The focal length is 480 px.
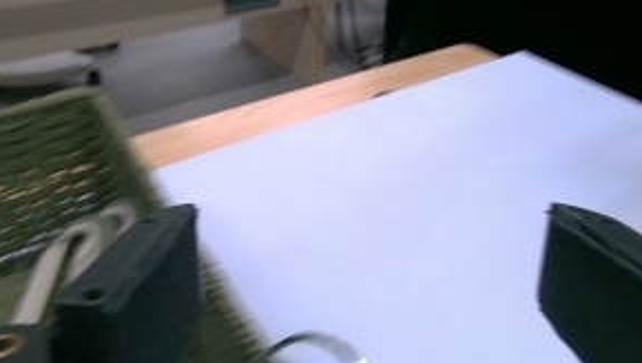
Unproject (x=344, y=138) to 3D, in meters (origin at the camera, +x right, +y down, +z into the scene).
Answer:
(0.024, -0.045, 0.513)

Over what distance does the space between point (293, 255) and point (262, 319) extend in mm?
64

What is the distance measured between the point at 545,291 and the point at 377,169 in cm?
37.8

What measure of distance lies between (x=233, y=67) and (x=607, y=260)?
203.6cm

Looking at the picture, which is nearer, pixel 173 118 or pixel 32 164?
pixel 32 164

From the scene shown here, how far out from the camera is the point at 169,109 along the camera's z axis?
171.5 cm

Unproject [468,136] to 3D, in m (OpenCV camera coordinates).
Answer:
(0.162, -0.050, 0.531)

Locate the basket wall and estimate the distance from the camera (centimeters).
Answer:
[16,149], 30.5 centimeters

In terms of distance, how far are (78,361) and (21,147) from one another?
29.3 centimetres

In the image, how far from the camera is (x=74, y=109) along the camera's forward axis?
1.037 feet

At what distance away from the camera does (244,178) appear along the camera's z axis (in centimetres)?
44.7

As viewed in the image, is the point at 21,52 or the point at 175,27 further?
the point at 175,27

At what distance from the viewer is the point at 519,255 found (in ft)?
1.27

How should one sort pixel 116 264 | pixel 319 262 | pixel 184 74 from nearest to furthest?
pixel 116 264
pixel 319 262
pixel 184 74

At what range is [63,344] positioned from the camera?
0.211 ft

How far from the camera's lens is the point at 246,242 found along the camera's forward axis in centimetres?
38.1

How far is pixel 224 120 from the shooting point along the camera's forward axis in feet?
1.85

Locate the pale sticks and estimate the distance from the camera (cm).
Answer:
(45, 277), 31.9 cm

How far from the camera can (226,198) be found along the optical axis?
1.387 feet
